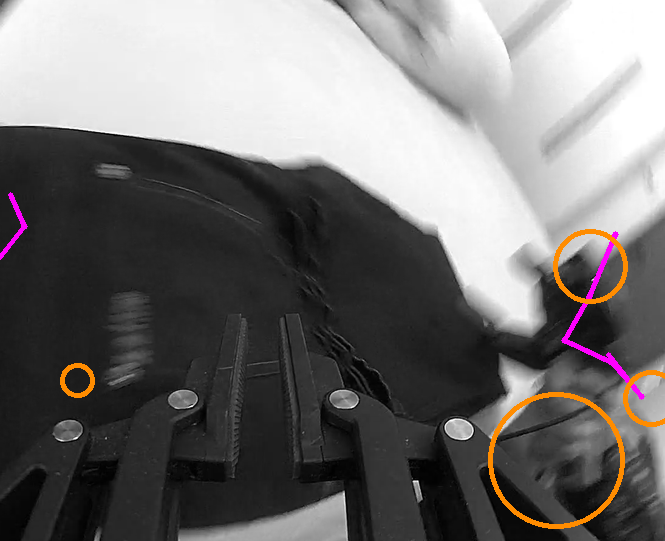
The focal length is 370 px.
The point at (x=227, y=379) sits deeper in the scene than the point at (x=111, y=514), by 0.047 m.
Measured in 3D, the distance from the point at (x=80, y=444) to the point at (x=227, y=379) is 0.041 m.
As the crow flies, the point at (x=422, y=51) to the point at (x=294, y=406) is 1.364 m.
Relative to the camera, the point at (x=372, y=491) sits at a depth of 0.060 m.
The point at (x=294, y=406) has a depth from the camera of 0.088 m.
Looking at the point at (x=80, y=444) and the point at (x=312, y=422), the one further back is the point at (x=312, y=422).
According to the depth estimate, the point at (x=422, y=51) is 1.149 m from the camera.
